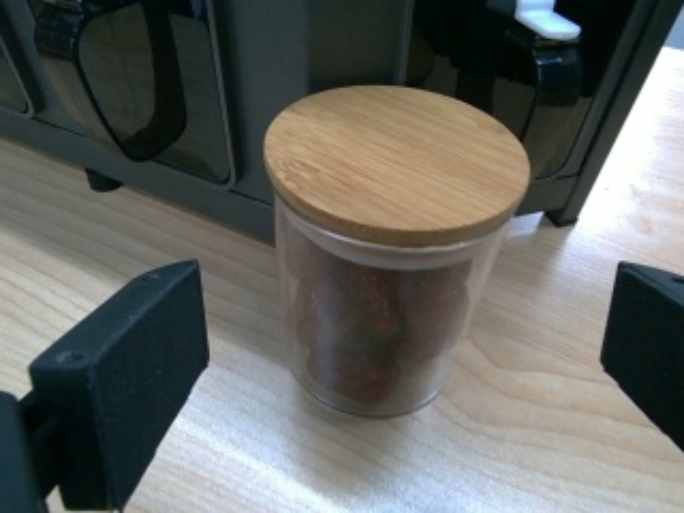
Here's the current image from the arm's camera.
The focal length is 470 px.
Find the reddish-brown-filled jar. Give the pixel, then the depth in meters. (392, 257), 0.083 m
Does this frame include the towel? No
